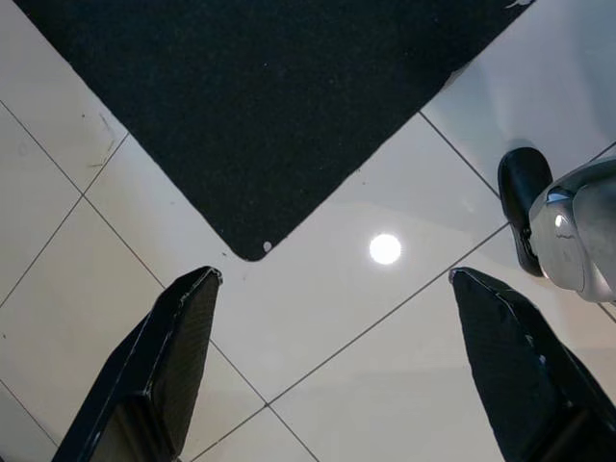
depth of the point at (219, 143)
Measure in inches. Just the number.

26.8

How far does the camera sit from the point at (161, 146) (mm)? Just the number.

714

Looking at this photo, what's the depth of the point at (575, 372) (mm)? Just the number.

69

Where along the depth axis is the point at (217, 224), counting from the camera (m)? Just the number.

0.717

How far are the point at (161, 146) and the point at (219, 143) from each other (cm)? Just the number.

12.0

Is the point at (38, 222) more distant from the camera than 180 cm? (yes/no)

no

